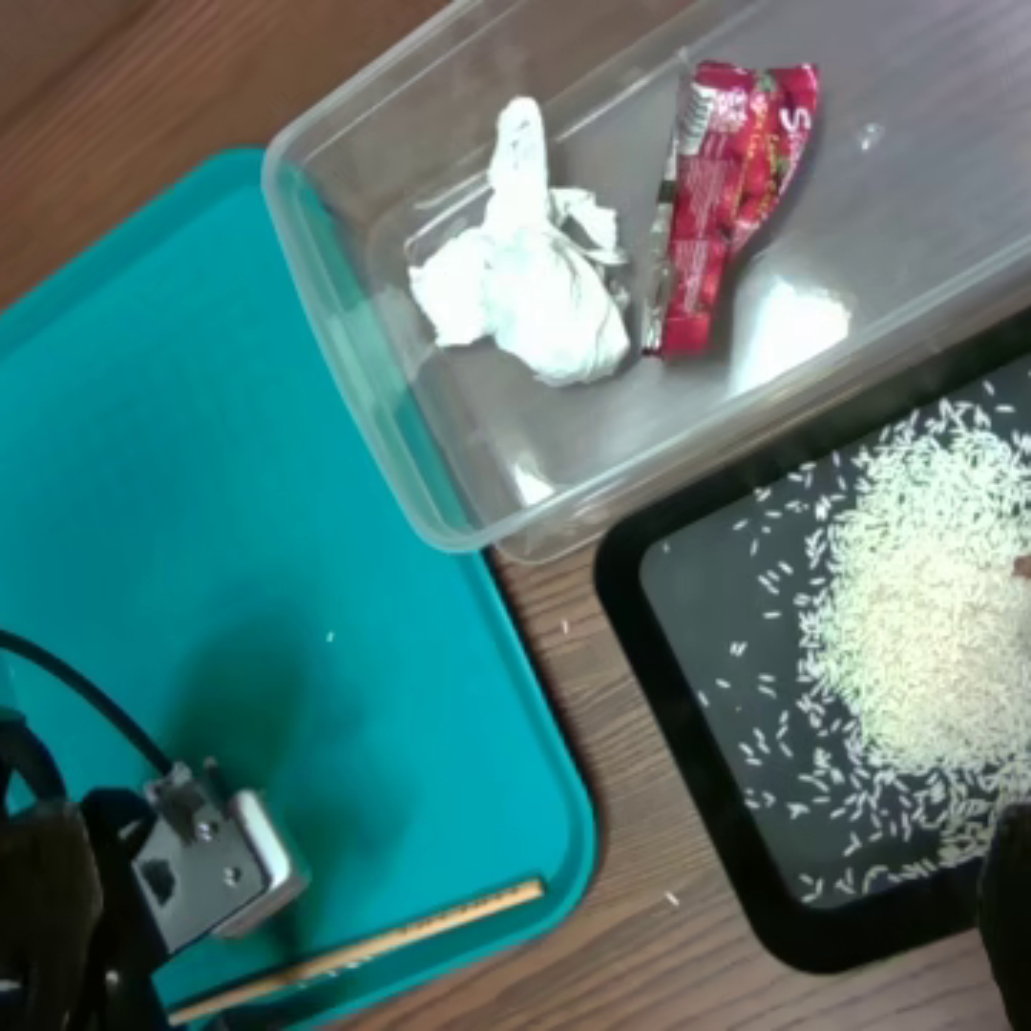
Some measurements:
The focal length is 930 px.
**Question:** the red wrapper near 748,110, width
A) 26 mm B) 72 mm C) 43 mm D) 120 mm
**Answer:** C)

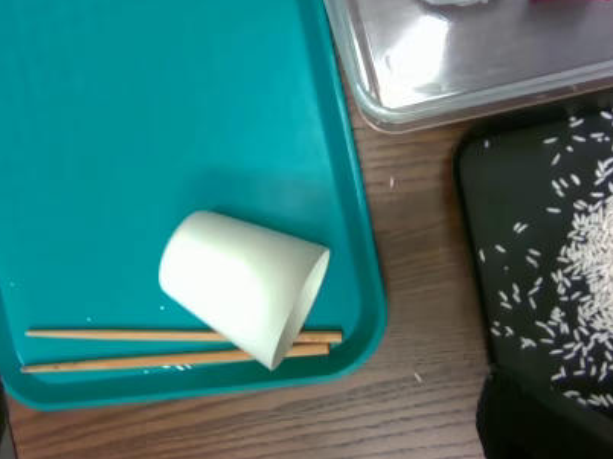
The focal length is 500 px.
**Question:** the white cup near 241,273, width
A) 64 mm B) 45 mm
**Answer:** A)

